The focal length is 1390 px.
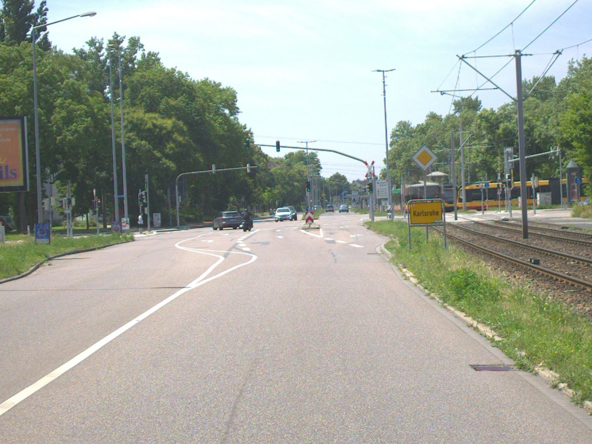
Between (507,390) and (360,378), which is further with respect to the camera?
(360,378)

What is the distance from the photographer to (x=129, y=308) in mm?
21155

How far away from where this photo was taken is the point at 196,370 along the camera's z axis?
13.3 metres

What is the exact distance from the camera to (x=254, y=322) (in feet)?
61.5

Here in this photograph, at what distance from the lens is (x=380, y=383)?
12.4 meters

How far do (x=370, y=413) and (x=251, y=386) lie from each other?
6.01ft

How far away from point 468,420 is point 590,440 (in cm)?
118

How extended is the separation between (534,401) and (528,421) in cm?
103

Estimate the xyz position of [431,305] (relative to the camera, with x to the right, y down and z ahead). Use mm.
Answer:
(2097, 1291, 21473)

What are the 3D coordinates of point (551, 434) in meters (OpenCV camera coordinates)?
(1.76, 1.45, 9.55)

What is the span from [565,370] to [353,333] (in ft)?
15.5

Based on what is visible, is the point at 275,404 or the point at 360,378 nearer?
the point at 275,404

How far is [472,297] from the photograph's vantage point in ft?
66.8

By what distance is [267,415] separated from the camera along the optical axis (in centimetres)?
1042

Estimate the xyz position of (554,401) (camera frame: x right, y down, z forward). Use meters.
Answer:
(2.10, 1.45, 11.22)

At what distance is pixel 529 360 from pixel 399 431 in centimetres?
416

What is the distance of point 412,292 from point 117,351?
10.8m

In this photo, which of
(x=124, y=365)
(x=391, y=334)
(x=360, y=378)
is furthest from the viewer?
(x=391, y=334)

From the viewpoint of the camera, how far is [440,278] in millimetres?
26875

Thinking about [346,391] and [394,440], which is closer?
[394,440]

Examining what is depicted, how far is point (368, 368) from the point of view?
1353 centimetres

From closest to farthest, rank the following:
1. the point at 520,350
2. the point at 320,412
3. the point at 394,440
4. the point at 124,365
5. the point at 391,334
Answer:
the point at 394,440 < the point at 320,412 < the point at 124,365 < the point at 520,350 < the point at 391,334

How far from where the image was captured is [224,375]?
513 inches
